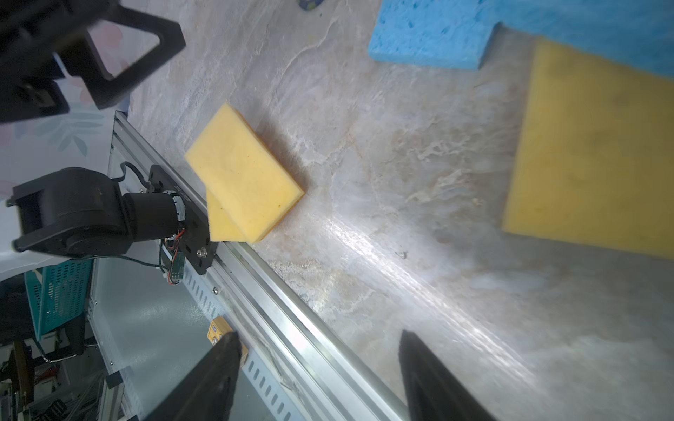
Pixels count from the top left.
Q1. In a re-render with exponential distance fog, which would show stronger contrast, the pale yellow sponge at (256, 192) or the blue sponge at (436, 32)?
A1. The blue sponge

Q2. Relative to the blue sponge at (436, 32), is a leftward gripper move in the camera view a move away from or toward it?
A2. Away from

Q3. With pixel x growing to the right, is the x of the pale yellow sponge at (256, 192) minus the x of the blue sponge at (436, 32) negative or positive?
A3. Negative

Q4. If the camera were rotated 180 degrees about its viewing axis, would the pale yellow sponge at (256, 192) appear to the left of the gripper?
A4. No

